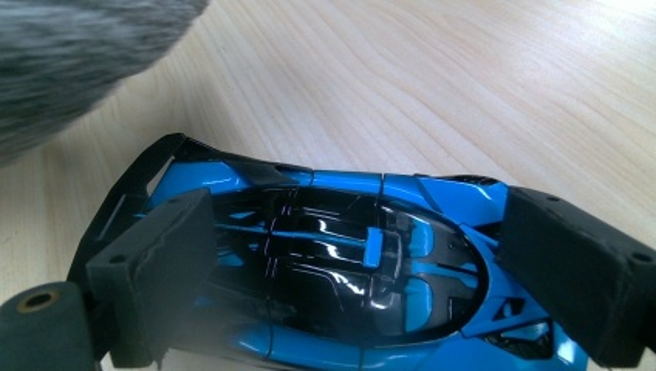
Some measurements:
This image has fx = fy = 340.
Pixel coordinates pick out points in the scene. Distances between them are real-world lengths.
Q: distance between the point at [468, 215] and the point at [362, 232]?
The Euclidean distance from the point at [468, 215] to the point at [362, 232] measures 3 cm.
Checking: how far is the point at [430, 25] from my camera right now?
The point at [430, 25] is at a depth of 19 cm.
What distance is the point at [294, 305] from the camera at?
The z-distance from the camera to the point at [294, 305] is 9 cm.
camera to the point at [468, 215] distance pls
The point at [468, 215] lies at roughly 10 cm from the camera.
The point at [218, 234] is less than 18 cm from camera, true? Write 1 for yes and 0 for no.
1
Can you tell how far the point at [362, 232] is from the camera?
Relative to the camera, the point at [362, 232] sits at a depth of 9 cm.
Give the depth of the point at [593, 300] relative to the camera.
The depth at the point at [593, 300] is 6 cm.
